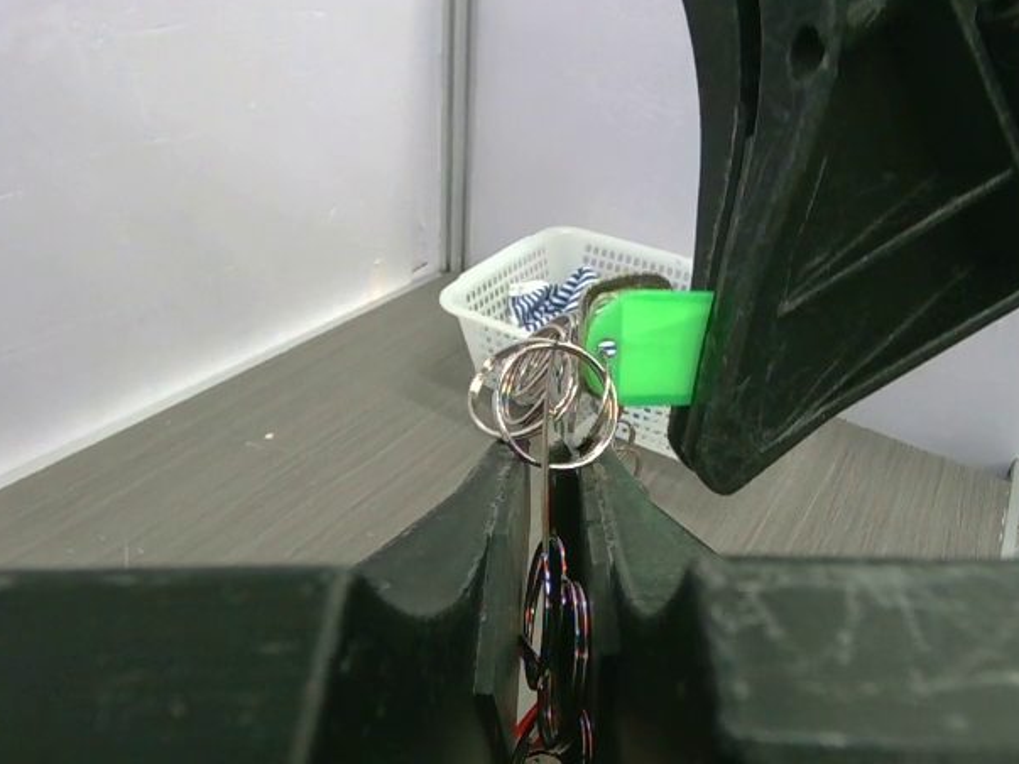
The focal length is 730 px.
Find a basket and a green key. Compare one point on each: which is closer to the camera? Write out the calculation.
Basket: at (544, 256), depth ≈ 86.8 cm
Green key: at (644, 332), depth ≈ 13.5 cm
Compare the depths: 13.5 < 86.8
Closer to the camera: green key
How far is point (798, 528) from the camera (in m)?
0.63
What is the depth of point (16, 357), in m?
0.59
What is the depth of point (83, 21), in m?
0.55
